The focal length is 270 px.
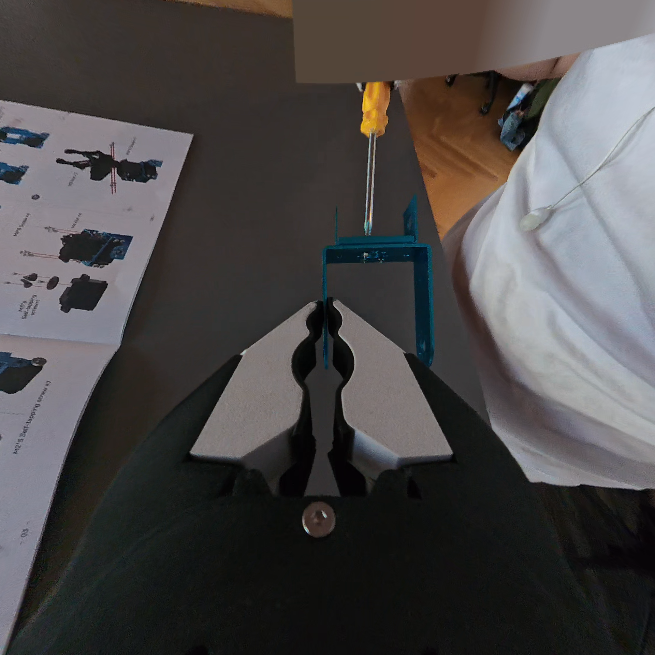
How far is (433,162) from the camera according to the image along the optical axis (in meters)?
1.926

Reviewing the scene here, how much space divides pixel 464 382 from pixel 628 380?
0.299 feet

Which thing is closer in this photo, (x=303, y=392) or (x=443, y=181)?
(x=303, y=392)

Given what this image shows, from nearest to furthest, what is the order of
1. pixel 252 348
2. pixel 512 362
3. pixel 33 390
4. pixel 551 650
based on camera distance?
pixel 551 650, pixel 252 348, pixel 33 390, pixel 512 362

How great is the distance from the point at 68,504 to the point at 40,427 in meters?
0.045

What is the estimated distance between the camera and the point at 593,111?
0.545ft

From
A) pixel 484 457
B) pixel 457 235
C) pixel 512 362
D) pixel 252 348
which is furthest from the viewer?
pixel 457 235

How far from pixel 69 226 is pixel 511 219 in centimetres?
34.2

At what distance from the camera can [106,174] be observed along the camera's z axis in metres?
0.230

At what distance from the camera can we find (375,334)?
105mm

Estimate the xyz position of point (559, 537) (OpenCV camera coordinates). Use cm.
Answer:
(89.4, 80.7, 105.8)

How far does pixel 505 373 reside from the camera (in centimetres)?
23.9

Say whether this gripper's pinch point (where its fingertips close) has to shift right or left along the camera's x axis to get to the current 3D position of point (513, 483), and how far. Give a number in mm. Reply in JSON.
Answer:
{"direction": "right", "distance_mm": 40}

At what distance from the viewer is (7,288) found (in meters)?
0.184

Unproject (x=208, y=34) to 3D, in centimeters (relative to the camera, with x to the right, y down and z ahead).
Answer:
(-13.8, -33.9, 31.9)

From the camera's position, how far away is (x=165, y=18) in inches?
12.47

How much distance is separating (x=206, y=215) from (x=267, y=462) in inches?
8.81

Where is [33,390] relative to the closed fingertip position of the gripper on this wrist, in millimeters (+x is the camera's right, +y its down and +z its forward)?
(-169, 51, 5)

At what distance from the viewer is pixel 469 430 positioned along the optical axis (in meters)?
0.070

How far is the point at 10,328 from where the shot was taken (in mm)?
175

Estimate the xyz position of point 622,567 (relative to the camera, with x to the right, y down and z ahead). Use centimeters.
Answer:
(107.1, 87.2, 99.7)

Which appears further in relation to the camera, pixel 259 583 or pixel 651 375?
pixel 651 375

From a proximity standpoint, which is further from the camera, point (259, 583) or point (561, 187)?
point (561, 187)

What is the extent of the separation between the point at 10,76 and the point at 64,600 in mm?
425

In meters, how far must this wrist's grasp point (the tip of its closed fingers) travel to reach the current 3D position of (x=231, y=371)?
0.076

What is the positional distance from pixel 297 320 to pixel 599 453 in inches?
10.86

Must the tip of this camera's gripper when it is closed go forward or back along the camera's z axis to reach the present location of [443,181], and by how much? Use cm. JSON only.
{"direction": "forward", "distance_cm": 171.3}
